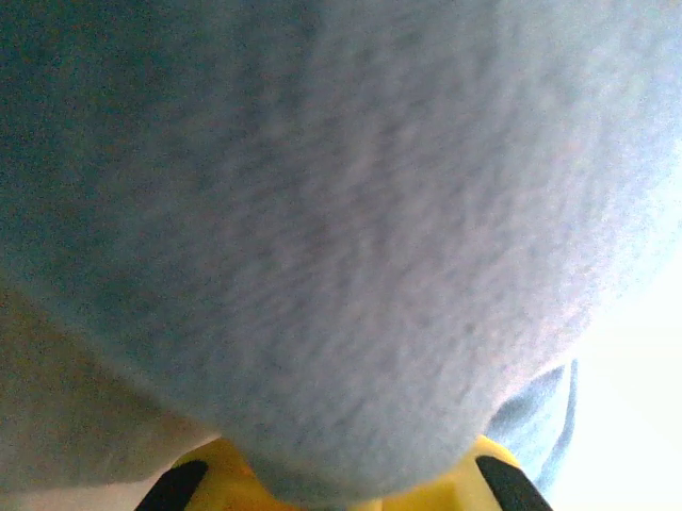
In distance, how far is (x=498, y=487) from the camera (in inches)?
2.21

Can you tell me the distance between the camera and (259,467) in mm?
58

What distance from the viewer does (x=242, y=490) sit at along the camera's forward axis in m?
0.059

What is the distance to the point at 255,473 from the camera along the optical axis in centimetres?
5.9

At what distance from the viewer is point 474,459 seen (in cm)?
6.3

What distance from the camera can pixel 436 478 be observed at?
0.058 m
